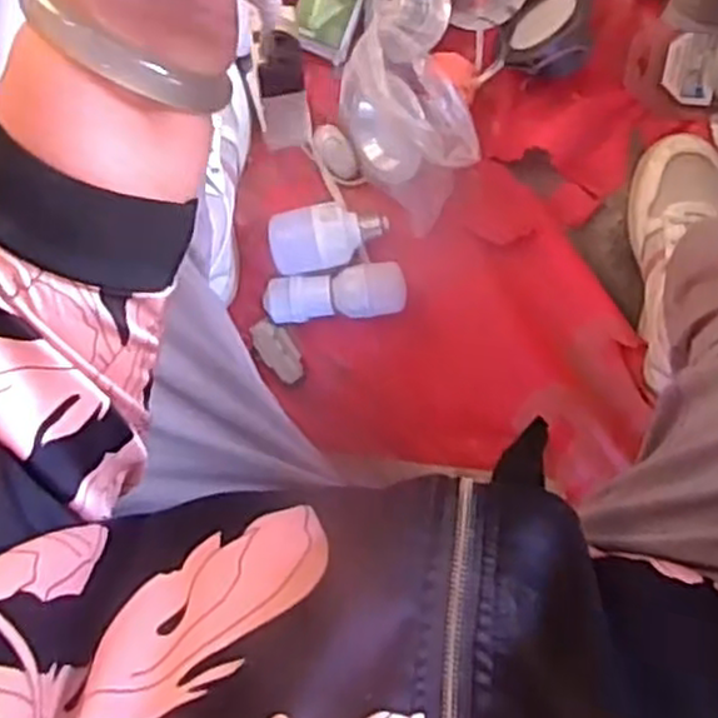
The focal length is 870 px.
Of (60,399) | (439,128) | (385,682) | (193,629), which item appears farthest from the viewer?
(439,128)

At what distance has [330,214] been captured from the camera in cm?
76.8

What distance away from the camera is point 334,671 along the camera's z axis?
0.25 metres

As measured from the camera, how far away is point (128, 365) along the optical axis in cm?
33.1

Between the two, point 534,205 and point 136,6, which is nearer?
point 136,6

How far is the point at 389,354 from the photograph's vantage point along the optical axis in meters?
0.84

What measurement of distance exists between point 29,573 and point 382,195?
604 millimetres

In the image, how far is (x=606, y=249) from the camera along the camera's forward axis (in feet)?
2.73

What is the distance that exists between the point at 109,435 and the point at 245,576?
0.08 m

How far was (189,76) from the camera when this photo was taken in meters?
0.28

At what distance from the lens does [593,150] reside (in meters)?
0.81

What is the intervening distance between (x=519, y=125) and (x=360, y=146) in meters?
0.15

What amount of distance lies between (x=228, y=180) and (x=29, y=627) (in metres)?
0.57

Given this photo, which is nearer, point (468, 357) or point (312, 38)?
point (312, 38)

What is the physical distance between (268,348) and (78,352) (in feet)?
1.71

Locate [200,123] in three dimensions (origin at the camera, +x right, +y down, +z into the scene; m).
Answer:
(-0.056, -0.083, 0.297)

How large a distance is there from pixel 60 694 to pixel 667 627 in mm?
190

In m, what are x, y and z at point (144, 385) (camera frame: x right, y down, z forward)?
(-0.086, 0.010, 0.346)

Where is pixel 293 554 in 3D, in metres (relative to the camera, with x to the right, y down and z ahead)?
(-0.024, 0.069, 0.315)

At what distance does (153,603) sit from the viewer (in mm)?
293

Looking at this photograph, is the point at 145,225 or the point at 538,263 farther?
the point at 538,263

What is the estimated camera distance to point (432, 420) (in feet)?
2.81

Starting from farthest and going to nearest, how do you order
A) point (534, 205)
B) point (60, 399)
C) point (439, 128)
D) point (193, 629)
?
1. point (534, 205)
2. point (439, 128)
3. point (60, 399)
4. point (193, 629)
